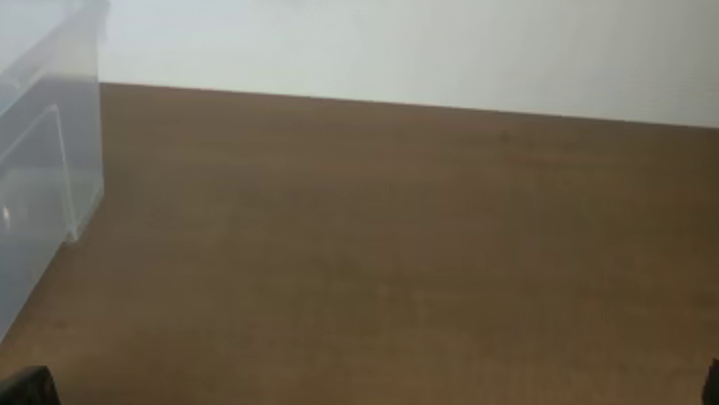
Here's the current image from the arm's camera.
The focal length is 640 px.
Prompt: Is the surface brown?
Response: Yes, the surface is brown.

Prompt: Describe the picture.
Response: A mostly bare brown surface lies against a pale wall, with a translucent plastic bin at the left edge and dark gripper tips in the bottom corners.

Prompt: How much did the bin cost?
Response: I can't tell its price from the photo.

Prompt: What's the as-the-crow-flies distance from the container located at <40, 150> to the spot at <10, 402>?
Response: 28.9 cm.

